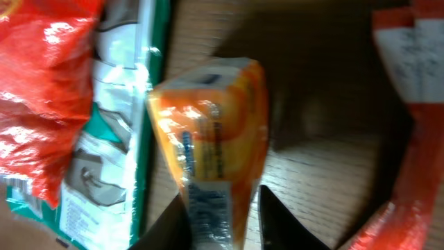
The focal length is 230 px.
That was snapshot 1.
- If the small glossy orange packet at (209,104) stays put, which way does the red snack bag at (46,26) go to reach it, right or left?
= right
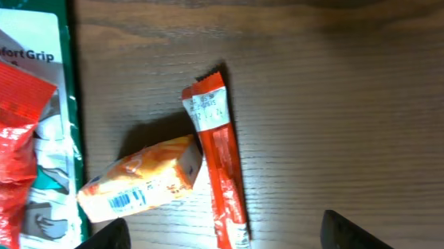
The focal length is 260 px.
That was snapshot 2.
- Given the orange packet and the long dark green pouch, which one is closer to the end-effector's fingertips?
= orange packet
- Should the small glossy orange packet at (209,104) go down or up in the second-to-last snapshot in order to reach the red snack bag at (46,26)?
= up
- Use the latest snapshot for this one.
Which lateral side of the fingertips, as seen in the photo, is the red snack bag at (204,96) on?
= left
